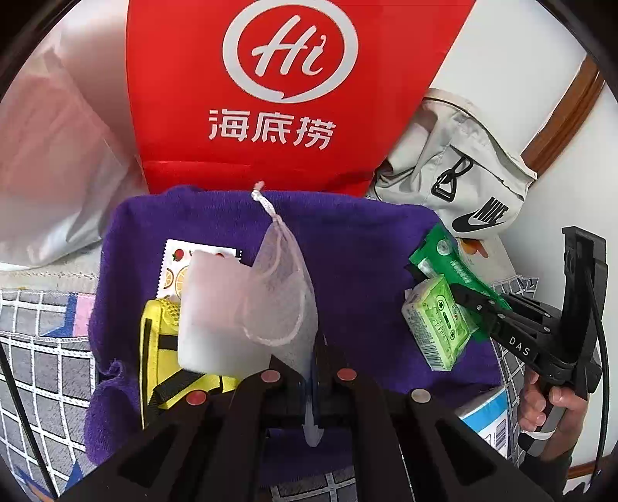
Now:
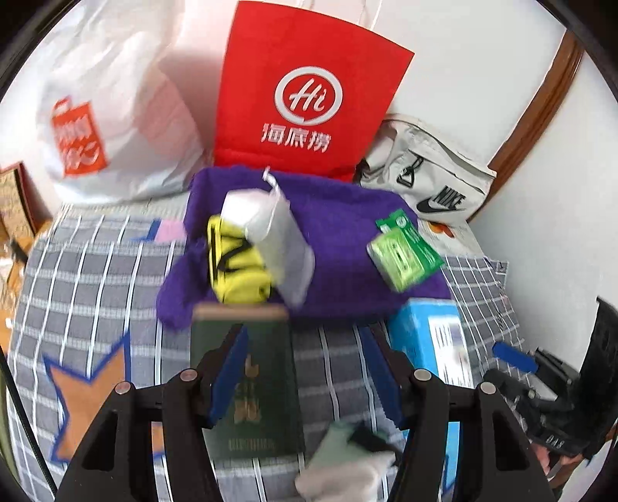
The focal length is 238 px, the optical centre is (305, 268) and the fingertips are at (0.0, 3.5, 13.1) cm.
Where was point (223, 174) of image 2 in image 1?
[155, 205]
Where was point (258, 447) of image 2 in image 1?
out of view
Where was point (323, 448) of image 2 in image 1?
out of view
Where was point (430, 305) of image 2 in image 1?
[482, 409]
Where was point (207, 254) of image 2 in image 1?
[136, 380]
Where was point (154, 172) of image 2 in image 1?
[52, 226]
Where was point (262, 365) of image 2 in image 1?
out of view
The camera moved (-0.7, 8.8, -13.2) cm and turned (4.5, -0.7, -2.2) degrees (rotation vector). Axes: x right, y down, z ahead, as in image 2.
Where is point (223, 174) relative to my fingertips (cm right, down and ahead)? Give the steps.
In image 1: (155, 205)
Lens distortion: too large to triangulate
Depth ≈ 29.3 cm
Right of the camera ≈ -11.2 cm
Down from the camera ≈ -12.8 cm
Offset = (right, down, depth) - fingertips = (-11.2, -12.8, 29.3) - (0.0, 3.5, 13.1) = (-11.2, -16.3, 16.2) cm
Between the fingers? no
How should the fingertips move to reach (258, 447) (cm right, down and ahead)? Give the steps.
In image 1: out of view, so can't triangulate
Depth ≈ 12.4 cm
Right of the camera ≈ -3.1 cm
Down from the camera ≈ 12.0 cm
Offset = (right, down, depth) - fingertips = (-3.1, 12.0, 12.4) - (0.0, 3.5, 13.1) = (-3.1, 8.5, -0.7) cm
Between the fingers? no
